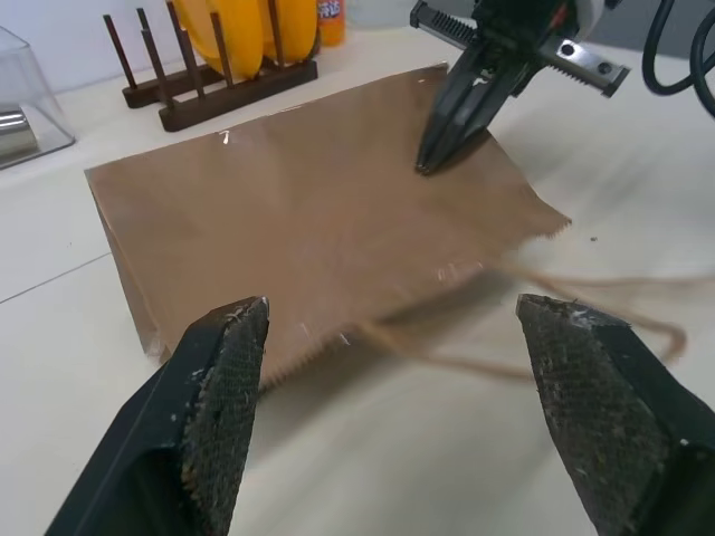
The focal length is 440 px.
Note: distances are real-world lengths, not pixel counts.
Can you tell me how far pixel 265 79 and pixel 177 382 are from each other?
510 mm

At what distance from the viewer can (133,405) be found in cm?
6.3

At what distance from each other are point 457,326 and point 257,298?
15.4 cm

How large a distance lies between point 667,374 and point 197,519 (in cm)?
7.2

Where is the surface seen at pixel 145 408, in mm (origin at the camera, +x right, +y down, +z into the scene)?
(-30, 20, 62)

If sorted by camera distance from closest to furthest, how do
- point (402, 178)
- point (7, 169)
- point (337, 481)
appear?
point (337, 481) < point (402, 178) < point (7, 169)

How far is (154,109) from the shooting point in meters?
0.506

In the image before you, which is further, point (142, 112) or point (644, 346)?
point (142, 112)

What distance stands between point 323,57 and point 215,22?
195 mm

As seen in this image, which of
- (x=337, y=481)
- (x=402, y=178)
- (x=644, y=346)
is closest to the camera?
(x=644, y=346)

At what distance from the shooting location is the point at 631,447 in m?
0.063

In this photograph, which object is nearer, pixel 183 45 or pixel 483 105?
pixel 483 105

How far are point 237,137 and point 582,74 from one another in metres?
0.178

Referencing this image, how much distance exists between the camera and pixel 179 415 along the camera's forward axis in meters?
0.060

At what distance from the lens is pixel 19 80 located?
0.412m

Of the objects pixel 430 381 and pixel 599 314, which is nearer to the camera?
pixel 599 314

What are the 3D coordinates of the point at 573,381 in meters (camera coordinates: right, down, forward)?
(0.038, 0.020, 0.078)

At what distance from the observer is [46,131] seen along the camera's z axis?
437mm

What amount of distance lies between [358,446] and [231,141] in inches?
6.12

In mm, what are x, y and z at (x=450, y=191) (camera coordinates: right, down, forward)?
(49, -42, 235)

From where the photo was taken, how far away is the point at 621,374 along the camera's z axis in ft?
0.215

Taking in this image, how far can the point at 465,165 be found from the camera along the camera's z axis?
245 mm

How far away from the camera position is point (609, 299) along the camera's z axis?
0.246m
